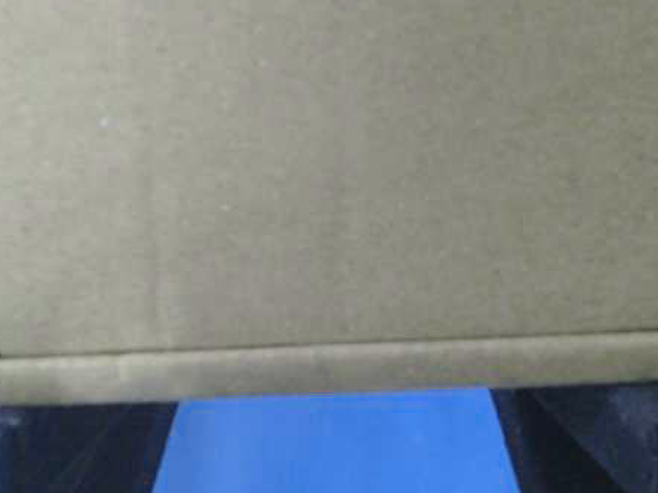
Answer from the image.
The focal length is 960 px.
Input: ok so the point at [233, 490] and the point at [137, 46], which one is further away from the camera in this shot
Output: The point at [233, 490].
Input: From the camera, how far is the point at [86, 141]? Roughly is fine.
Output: 3 in.
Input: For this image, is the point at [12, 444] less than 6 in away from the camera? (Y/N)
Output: Y.
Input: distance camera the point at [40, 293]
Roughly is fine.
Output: 3 in.
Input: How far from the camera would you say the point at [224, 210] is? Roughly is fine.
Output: 3 in.
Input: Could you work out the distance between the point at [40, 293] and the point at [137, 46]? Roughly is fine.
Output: 1 in.
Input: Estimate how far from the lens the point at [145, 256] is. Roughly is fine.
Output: 3 in.
